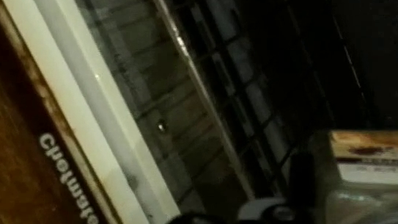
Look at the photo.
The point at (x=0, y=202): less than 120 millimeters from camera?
Nope
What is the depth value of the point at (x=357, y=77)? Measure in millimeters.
Around 401 millimeters
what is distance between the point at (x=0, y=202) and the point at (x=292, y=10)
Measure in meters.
Around 0.257 meters
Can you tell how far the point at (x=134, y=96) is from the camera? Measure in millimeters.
Around 249 millimeters
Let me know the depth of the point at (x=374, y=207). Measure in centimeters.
Around 13.7 centimeters
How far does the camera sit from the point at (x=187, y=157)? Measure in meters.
Around 0.270 meters
